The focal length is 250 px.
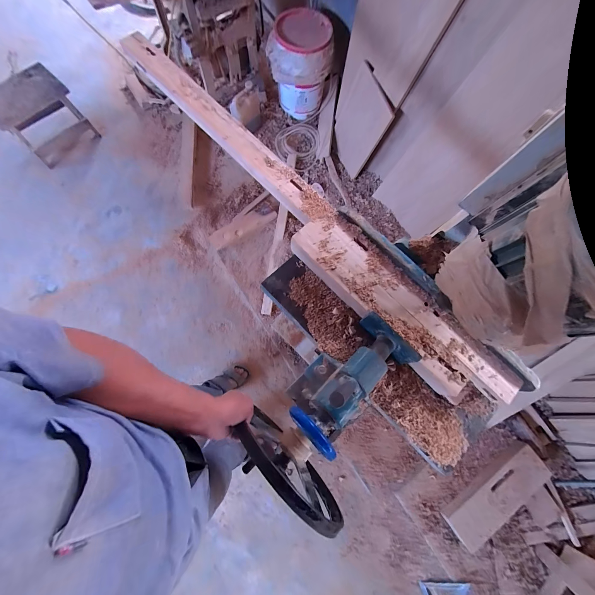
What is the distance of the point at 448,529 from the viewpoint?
1121mm

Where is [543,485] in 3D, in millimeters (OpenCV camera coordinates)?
(1115, 852, 1147)

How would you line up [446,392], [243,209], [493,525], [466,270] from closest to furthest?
1. [466,270]
2. [446,392]
3. [493,525]
4. [243,209]

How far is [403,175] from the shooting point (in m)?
1.341

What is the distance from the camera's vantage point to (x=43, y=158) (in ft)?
4.855

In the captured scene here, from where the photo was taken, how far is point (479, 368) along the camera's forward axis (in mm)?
475

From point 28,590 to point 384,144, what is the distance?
169.8 cm

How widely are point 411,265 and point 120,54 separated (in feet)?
8.588

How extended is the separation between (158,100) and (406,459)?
103.86 inches

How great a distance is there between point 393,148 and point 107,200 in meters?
1.640

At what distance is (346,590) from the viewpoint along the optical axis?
3.727 feet

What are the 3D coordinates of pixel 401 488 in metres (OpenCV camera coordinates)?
(0.492, 0.903, 1.193)

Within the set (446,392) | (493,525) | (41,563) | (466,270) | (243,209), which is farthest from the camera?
(243,209)

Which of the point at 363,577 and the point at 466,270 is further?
the point at 363,577

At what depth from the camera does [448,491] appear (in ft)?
3.808

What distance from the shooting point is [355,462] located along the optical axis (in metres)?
1.242

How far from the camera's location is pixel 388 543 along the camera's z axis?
116.0 centimetres

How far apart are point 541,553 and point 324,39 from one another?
2.638m

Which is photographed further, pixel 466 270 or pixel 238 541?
pixel 238 541

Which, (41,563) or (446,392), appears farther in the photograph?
(446,392)

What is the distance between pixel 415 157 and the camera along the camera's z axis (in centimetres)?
125.6

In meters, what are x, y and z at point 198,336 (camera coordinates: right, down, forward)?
(-0.536, 0.210, 1.364)

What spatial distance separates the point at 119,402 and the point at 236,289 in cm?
110.4
